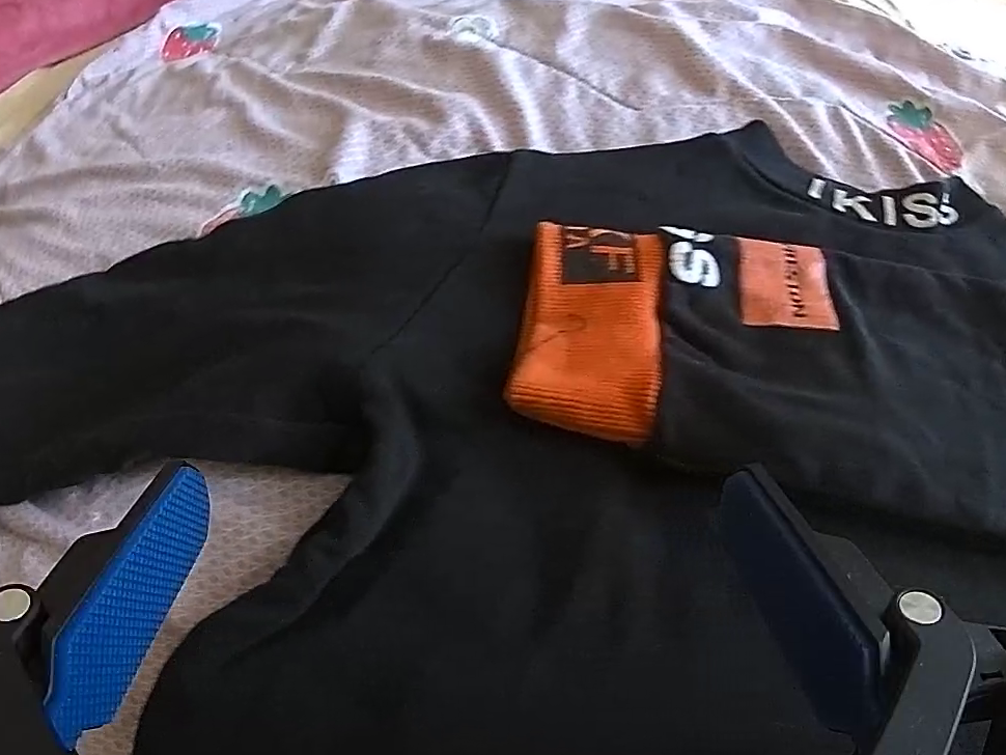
Q1. For my lab report, what is the width of the orange cuff seen at 587,355 (mm)?
A1. 50 millimetres.

Q2. need distance the orange cuff seen at 587,355 to the black sweatshirt seen at 507,701
[mm]
A2. 118 millimetres.

